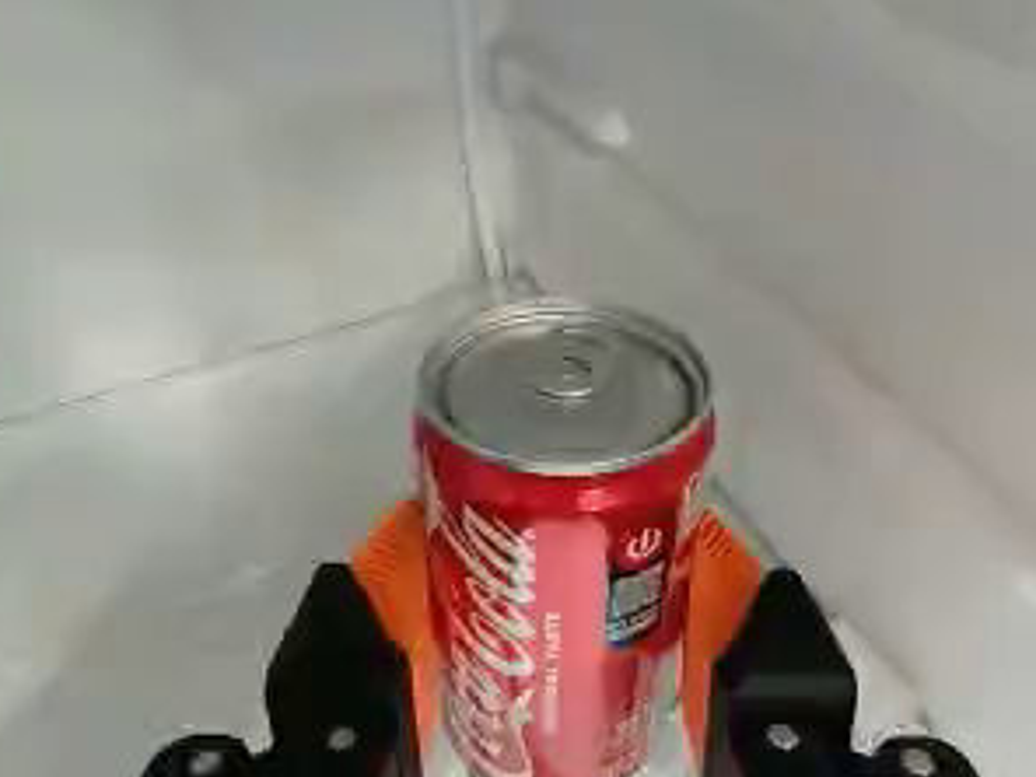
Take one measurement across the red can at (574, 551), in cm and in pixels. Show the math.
Real size ≈ 4.5 cm
Opposite edges: (428, 551), (680, 551)
Apparent size = 680 − 428 = 252 px
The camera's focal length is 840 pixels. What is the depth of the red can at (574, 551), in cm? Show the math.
Depth = focal length × real size ÷ apparent size = 840 × 4.5 ÷ 252 = 15.0 cm
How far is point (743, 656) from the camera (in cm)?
13.2
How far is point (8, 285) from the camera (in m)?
0.298
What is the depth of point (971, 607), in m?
0.203
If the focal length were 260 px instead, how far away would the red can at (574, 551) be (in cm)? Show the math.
Depth = focal length × real size ÷ apparent size = 260 × 4.5 ÷ 252 = 4.6 cm
